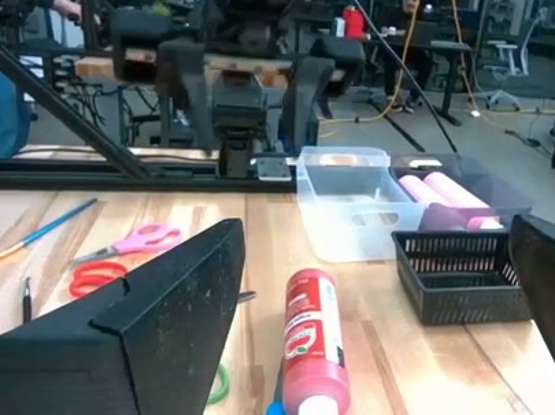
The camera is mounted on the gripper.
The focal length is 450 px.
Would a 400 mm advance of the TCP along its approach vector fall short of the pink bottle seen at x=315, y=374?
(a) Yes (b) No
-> b
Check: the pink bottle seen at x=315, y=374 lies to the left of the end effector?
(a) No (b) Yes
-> b
